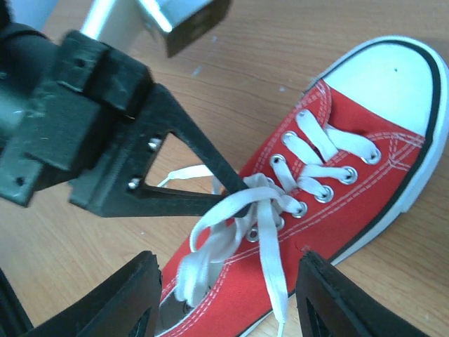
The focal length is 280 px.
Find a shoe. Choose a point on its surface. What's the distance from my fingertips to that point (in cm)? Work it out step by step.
Where the fingertips would meet: at (227, 265), depth ≈ 9.5 cm
Shoe: at (349, 159), depth ≈ 14.8 cm
Ahead = object depth − fingertip depth = 14.8 − 9.5 = 5.3 cm
Right of the fingertips ≈ 6.7 cm
Down from the fingertips ≈ -3.8 cm
Distance = √(ahead² + right² + down²) = √(5.3² + 6.7² + (-3.8)²) = 9.3 cm
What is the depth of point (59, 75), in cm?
9.4
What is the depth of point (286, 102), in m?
0.23
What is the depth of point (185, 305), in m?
0.15
